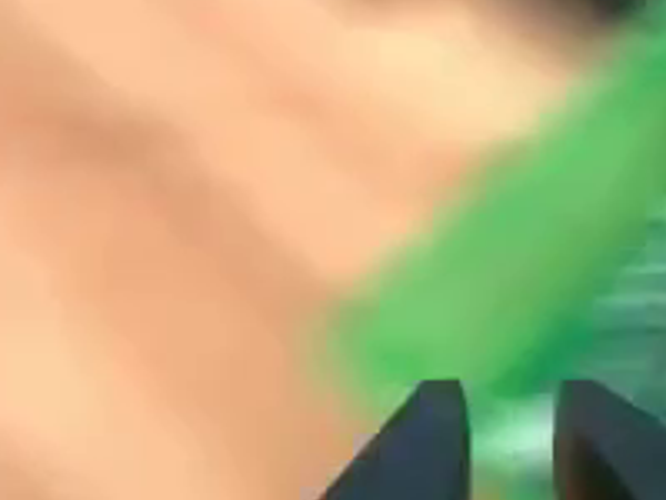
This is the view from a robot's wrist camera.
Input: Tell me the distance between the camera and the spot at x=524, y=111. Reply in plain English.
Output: Depth: 33.5 cm.
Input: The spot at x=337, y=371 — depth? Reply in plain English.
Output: I'd say 31.0 cm.
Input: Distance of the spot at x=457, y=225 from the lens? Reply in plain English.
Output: Roughly 26.1 cm from the viewpoint.
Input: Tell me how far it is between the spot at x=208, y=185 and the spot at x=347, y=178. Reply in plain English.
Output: roughly 4.6 cm
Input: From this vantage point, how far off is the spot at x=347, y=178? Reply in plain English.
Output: It's about 34.0 cm away.
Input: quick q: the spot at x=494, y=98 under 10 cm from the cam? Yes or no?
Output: No.
